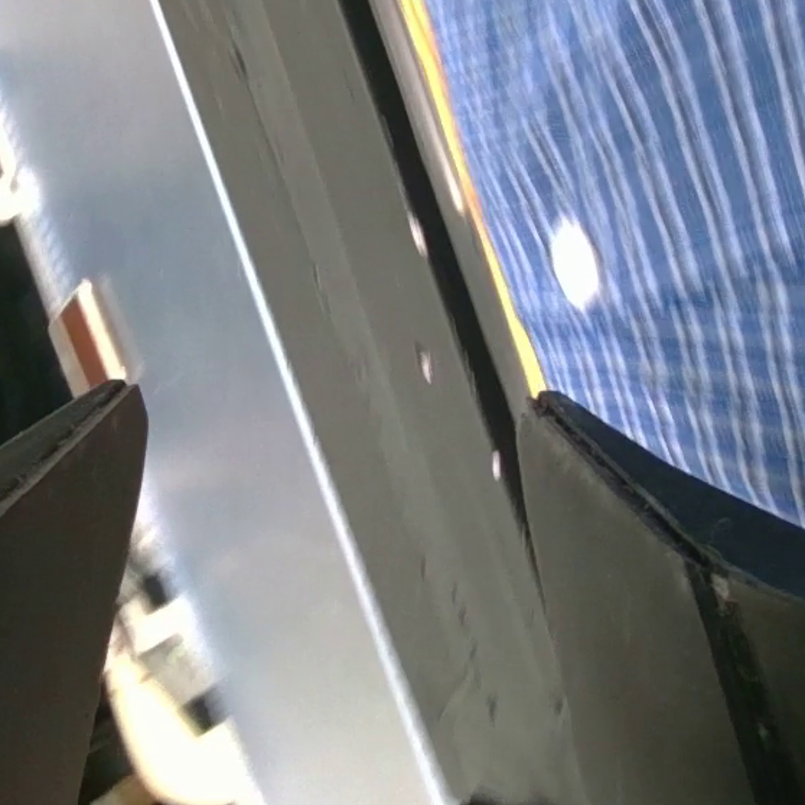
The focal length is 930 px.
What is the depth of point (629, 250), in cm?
15.8
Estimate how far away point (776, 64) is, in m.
0.128
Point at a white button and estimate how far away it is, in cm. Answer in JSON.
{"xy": [570, 250], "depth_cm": 17.1}
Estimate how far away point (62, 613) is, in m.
0.108
